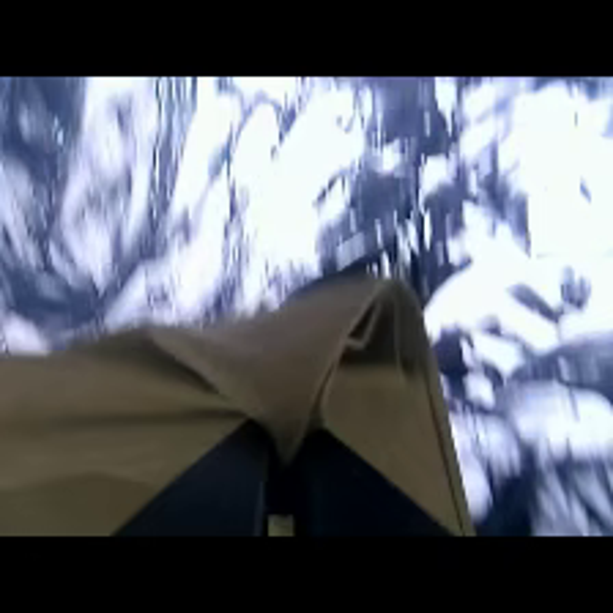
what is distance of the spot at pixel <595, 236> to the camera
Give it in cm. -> about 23.4 cm
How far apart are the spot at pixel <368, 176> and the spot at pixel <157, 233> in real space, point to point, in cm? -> about 10.4 cm
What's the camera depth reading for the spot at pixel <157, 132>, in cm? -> about 28.6 cm
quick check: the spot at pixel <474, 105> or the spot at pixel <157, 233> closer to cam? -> the spot at pixel <474, 105>
